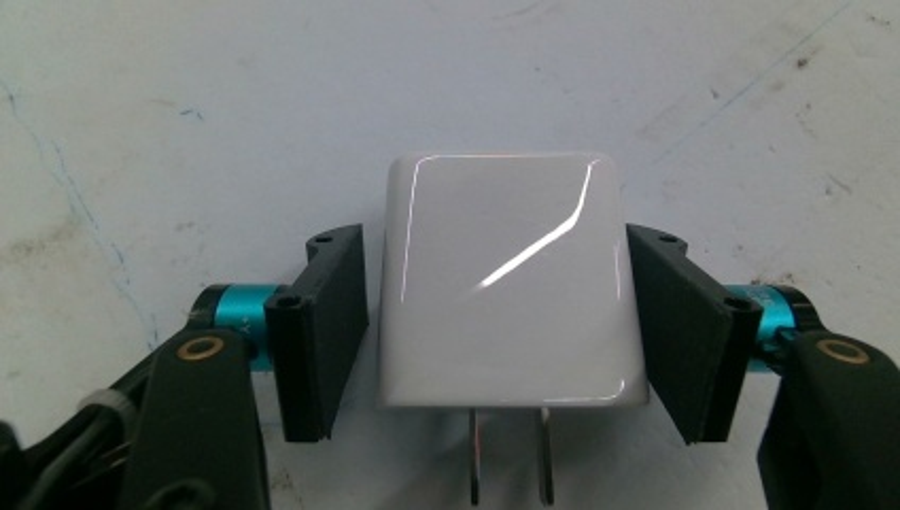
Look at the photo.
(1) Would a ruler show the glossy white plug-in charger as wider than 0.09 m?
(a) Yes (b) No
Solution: b
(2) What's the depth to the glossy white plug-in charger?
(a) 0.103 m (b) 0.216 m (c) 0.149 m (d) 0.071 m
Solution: d
